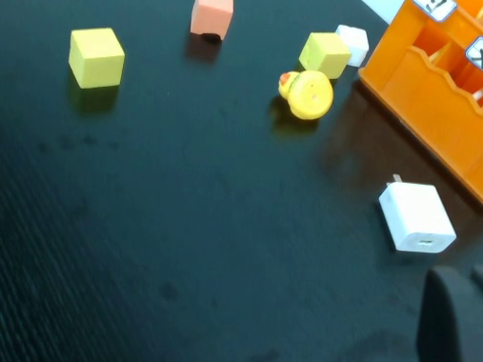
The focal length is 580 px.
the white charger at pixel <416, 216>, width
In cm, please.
5.2
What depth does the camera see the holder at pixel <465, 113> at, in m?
0.552
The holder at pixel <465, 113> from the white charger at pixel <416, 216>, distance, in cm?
13.0
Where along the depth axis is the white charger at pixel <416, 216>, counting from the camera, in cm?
48.6
